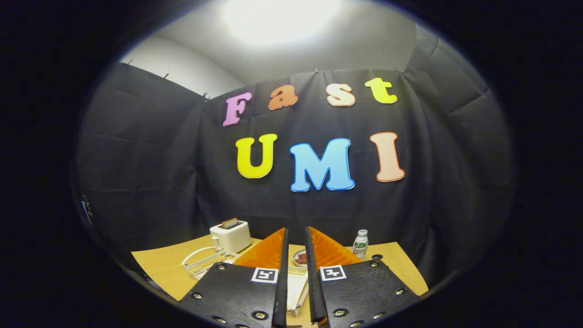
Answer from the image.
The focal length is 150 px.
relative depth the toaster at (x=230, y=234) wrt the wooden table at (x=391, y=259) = 6.8 inches
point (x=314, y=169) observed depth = 31.2 inches
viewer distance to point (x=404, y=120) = 26.5 inches
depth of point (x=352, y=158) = 29.2 inches
